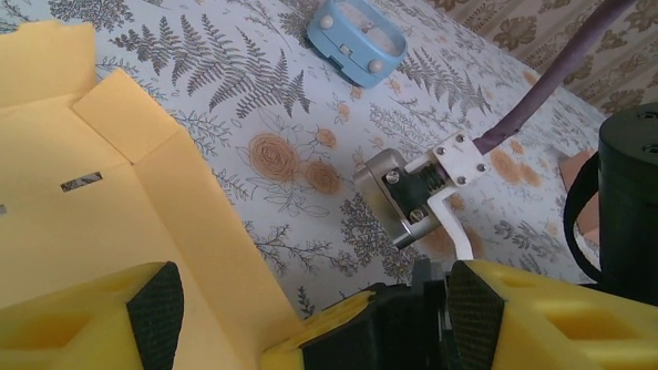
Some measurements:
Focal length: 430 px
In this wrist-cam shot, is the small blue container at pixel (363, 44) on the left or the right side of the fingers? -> From what I can see, right.
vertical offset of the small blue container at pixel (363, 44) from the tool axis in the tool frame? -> It's 3.0 centimetres down in the gripper's frame.
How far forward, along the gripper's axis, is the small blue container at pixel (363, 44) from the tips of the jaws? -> 29.8 centimetres or so.
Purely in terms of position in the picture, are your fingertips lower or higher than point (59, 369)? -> The fingertips are higher in the picture.
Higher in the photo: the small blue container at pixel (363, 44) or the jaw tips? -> In the photo, the small blue container at pixel (363, 44) appears higher than the jaw tips.
